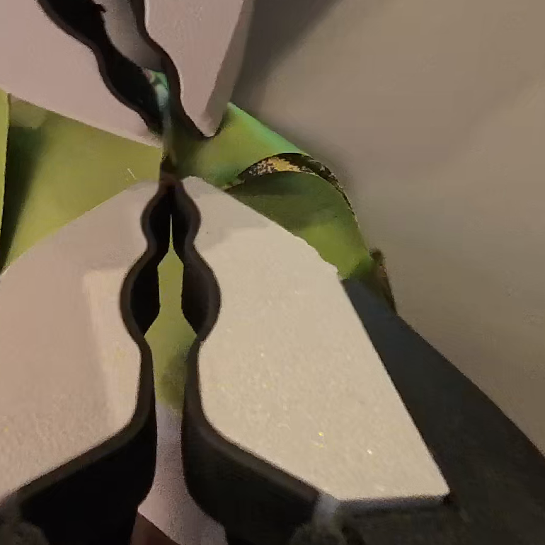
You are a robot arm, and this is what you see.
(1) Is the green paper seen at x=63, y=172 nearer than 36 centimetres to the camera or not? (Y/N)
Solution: Y
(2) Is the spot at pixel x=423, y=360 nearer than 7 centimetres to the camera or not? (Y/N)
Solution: N
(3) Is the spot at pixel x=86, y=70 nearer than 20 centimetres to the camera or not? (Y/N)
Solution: Y
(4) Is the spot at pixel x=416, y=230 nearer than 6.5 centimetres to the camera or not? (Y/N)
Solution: N
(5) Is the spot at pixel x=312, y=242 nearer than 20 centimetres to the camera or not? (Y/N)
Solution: Y
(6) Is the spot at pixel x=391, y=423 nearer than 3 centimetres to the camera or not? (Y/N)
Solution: N
